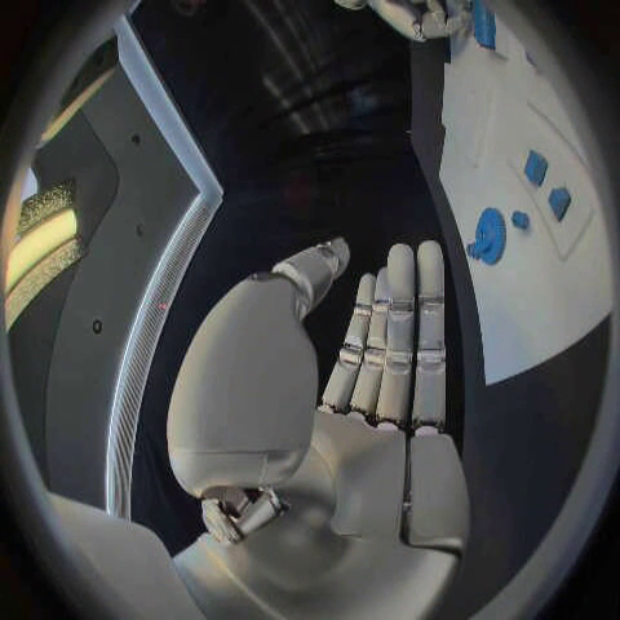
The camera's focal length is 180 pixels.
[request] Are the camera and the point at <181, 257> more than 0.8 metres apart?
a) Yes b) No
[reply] a
